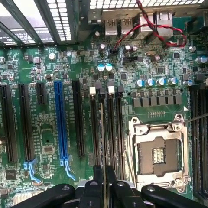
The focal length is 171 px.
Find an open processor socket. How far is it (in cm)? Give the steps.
Position in the image: (161, 151)
Endpoints: (133, 155), (187, 153)
Span in pixels = √((187 − 133)² + (155 − 153)²) = 54 px
True span ≈ 7.0 cm
Distance from the camera = focal length × true span ÷ span in pixels = 171 × 7.0 ÷ 54 = 22.2 cm
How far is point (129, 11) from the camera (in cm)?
17.1
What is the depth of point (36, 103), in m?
0.20
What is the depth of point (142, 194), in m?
0.09
